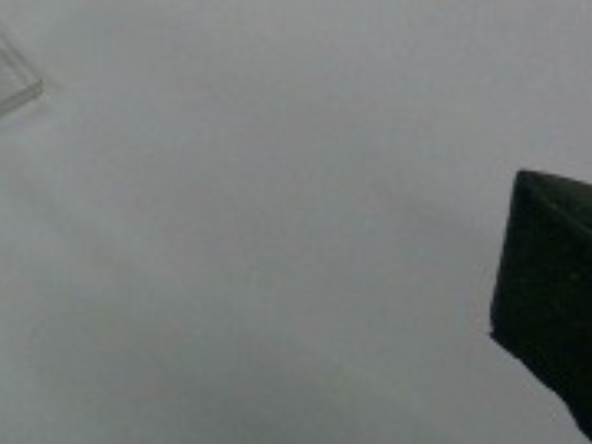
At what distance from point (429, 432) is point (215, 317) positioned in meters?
0.043

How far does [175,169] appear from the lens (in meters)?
0.150

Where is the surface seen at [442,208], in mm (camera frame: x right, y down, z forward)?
(31, -3, 167)

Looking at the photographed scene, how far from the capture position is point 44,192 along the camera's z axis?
0.452 ft

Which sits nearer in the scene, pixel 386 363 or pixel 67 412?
pixel 67 412

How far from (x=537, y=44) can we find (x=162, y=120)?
108mm

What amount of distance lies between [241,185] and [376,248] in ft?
0.100

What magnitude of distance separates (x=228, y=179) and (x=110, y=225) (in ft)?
0.093

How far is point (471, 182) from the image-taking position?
0.173 m

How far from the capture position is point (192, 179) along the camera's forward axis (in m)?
0.150

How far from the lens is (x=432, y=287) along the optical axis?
156 millimetres

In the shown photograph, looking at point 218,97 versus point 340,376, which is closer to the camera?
point 340,376

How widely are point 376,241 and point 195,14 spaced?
0.071 meters

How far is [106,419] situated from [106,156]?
0.054 metres

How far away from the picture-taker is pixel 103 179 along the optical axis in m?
0.144

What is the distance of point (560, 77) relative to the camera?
0.201 meters

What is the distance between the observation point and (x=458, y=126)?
181 mm

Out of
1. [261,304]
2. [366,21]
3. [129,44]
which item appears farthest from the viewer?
[366,21]

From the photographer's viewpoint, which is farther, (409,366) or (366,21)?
(366,21)

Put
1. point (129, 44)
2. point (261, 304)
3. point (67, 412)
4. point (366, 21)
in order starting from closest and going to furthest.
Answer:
point (67, 412)
point (261, 304)
point (129, 44)
point (366, 21)

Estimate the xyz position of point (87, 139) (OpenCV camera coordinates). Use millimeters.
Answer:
(-44, -17, 147)

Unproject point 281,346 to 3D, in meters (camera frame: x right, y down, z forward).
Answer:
(-0.003, 0.023, 0.139)

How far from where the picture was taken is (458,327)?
153mm
